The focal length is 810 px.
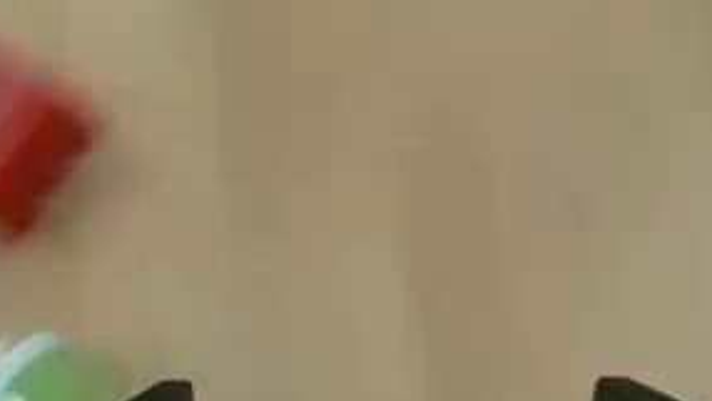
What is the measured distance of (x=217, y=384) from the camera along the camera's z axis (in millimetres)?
222

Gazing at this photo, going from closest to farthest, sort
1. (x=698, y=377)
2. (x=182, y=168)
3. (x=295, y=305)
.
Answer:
(x=698, y=377) → (x=295, y=305) → (x=182, y=168)

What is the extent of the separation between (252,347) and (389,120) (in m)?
0.078

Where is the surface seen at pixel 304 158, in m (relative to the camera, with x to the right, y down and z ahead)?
(-0.015, -0.012, 0.244)

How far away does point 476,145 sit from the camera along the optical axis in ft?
0.784

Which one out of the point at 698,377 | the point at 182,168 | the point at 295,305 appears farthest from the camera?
the point at 182,168

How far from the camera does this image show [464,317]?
220mm

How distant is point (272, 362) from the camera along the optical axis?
0.729 feet

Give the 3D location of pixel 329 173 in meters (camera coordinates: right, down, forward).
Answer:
(-0.008, -0.008, 0.241)

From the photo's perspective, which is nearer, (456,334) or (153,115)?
(456,334)

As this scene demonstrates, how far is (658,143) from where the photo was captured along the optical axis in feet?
0.761

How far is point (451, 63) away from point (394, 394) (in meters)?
0.101

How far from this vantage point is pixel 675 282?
0.217 metres

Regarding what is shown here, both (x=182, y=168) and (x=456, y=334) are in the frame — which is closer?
(x=456, y=334)

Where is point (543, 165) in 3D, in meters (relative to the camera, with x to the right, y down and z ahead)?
(0.053, -0.009, 0.234)

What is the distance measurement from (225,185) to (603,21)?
12.3 cm

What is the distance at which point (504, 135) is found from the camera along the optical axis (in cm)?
23.9

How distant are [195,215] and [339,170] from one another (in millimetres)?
45

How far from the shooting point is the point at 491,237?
228 mm

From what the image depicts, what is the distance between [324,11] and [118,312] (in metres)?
0.114

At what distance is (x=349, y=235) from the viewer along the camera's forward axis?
0.766 ft

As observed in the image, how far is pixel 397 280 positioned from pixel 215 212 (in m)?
0.059

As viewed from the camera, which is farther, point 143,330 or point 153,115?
point 153,115
